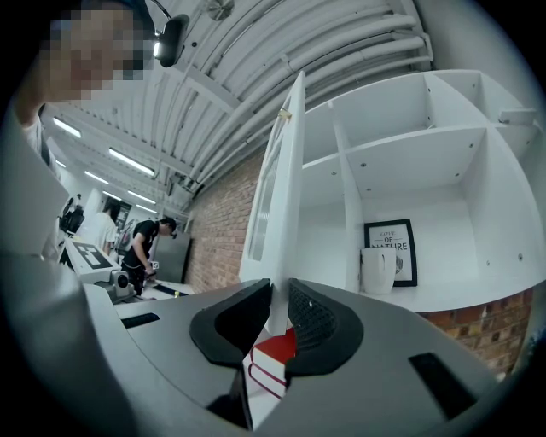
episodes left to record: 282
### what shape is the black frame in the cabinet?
rectangular

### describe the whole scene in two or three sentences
The black-tipped gripper is in front of a white wall cabinet with its door open, and a mug and a framed print sit on a shelf inside. Behind it there's a brick wall and a white ceiling with exposed pipes and strip lights. A person with a blurred face is close on the left, and other people are standing further back.

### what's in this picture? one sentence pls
A fisheye view from a gripper facing an open white cabinet in a workspace with brick walls, with a few people off to the left.

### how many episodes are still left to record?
282 episodes

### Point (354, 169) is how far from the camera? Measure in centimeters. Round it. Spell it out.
thirty-one centimetres

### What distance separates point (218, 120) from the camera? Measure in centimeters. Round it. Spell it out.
one hundred forty-five centimetres

